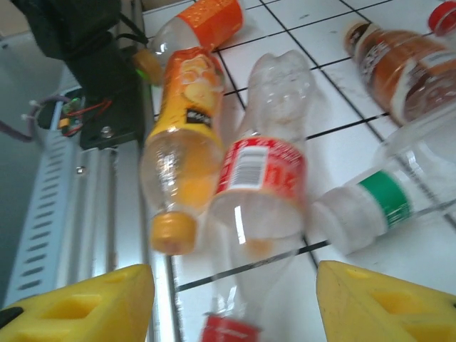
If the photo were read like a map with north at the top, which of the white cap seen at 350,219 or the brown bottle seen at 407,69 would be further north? the brown bottle
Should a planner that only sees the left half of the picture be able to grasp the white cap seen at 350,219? no
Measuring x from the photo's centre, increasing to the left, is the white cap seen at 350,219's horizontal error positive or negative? negative
